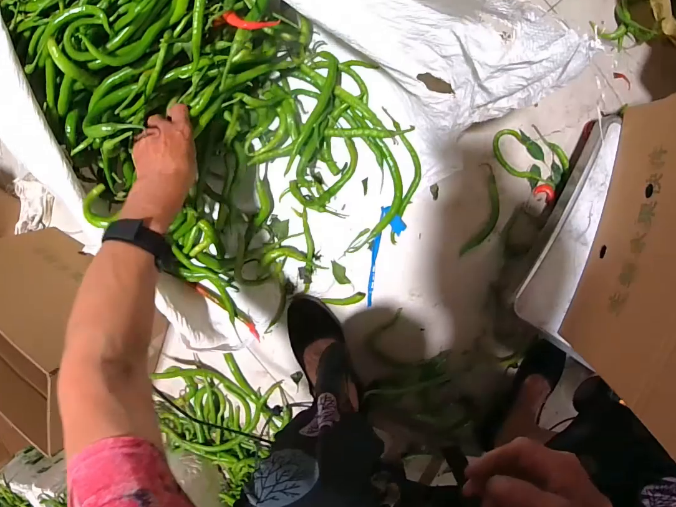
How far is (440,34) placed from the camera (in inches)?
12.32

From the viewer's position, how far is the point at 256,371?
672 mm

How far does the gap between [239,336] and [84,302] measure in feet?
1.31

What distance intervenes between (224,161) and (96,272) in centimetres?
31.2

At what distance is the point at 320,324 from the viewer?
2.069 ft

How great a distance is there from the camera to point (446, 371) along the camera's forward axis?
2.057 feet

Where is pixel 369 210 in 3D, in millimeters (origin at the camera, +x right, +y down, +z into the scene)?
(48, -66, 587)

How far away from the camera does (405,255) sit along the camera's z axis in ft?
1.99

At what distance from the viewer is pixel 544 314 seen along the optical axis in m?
0.50

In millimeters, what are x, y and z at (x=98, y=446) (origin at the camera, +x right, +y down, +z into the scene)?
(-154, 138, 199)

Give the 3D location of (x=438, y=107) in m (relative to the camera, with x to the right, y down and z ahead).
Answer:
(0.125, -0.170, 0.425)

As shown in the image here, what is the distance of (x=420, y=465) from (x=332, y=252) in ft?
1.49

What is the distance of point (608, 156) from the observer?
44.7 cm

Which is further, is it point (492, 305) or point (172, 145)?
point (492, 305)

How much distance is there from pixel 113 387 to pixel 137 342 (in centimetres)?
4.9

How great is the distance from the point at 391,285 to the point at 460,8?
0.44m

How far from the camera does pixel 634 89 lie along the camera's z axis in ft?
1.62

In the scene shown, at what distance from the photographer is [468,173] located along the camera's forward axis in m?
0.56

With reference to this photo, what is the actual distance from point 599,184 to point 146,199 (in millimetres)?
588
